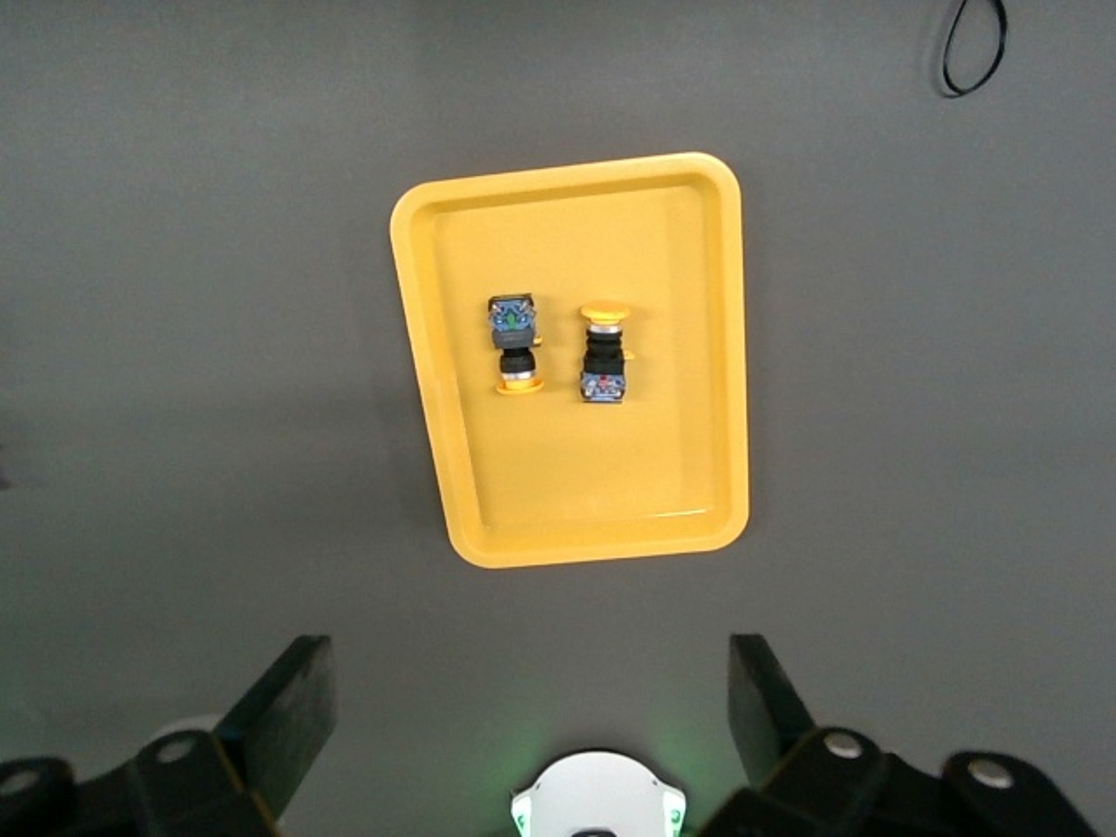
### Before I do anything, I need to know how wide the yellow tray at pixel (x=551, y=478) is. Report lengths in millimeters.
~266 mm

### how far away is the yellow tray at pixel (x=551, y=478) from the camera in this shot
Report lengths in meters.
~0.611 m

